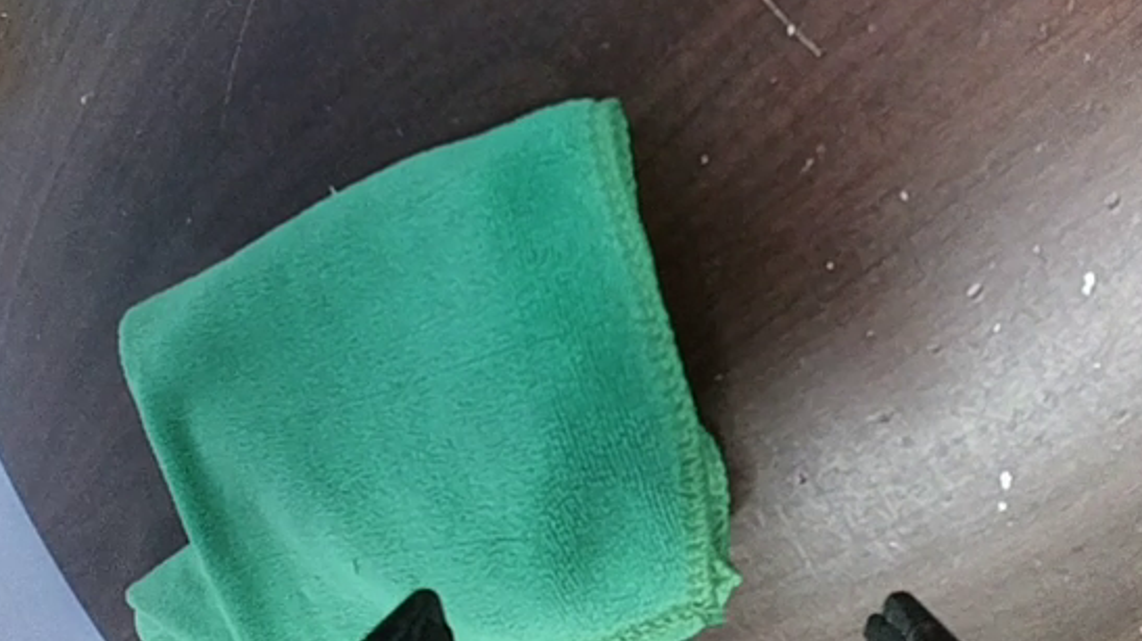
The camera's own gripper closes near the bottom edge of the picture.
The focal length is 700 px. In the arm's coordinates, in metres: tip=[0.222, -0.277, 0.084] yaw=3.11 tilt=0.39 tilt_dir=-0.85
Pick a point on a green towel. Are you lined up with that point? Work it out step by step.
Green towel: pixel (422, 389)
Spot straight below the gripper: (731, 475)
Gap right in the image ≈ -0.069 m
Gap up in the image ≈ 0.017 m
Image right, in the arm's axes = (cos(yaw), sin(yaw)) = (cos(3.11), sin(3.11)) = (-1.000, 0.032)
Image up, in the arm's axes = (-sin(yaw), cos(yaw)) = (-0.032, -1.000)
Move = gap right * image right + gap up * image up = -0.069 * (-1.000, 0.032) + 0.017 * (-0.032, -1.000) = (0.068, -0.019) m
Target = tip + move = (0.222, -0.277) + (0.068, -0.019) = (0.290, -0.296) m
Length of the move = sqrt(0.068^2 + (-0.019)^2) = 0.071 m
Lined up (within 0.02 m)? 0.071 >= 0.02, so no
